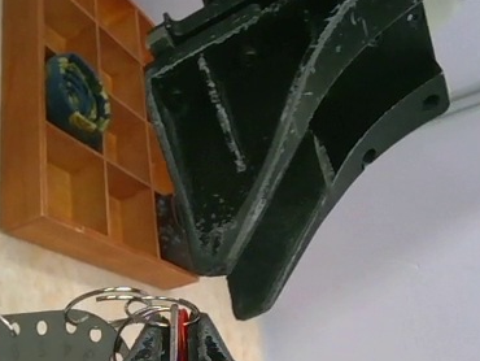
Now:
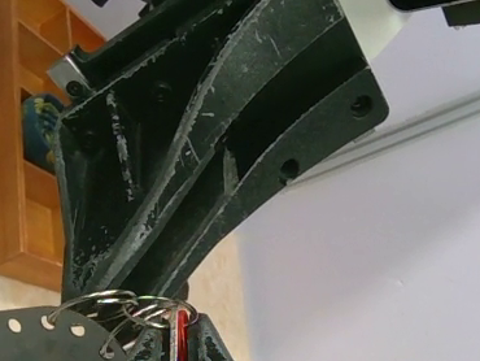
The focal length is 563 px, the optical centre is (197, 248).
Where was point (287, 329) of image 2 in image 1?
[298, 307]
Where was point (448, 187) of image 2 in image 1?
[470, 171]
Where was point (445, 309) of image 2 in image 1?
[460, 295]
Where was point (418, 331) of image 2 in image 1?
[431, 316]
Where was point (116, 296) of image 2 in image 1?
moved
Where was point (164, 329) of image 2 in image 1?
on the gripper
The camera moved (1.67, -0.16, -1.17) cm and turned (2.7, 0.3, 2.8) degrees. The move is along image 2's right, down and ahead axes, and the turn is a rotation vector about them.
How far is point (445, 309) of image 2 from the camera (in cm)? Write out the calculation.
Match in image 1: (460, 295)
Lens distortion: small
Corrected for the turn = (460, 295) rotated by (-2.7, -0.3, -2.8) degrees = (460, 309)
Parallax in x = 460 - 445 = 15 px
Pixels from centre = 460 - 197 = 263 px
Depth = (focal length · move right - pixels from centre · move ahead) / parallax = (563 · 1.67 - 263 · (-1.17)) / 15 = (940.21 - (-307.71)) / 15 = 1247.92 / 15 = 83.2 cm
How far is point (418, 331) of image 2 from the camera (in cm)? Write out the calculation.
Match in image 1: (431, 316)
Lens distortion: small
Corrected for the turn = (431, 316) rotated by (-2.7, -0.3, -2.8) degrees = (433, 331)
Parallax in x = 433 - 418 = 15 px
Pixels from centre = 433 - 197 = 236 px
Depth = (focal length · move right - pixels from centre · move ahead) / parallax = (563 · 1.67 - 236 · (-1.17)) / 15 = (940.21 - (-276.12)) / 15 = 1216.33 / 15 = 81.1 cm
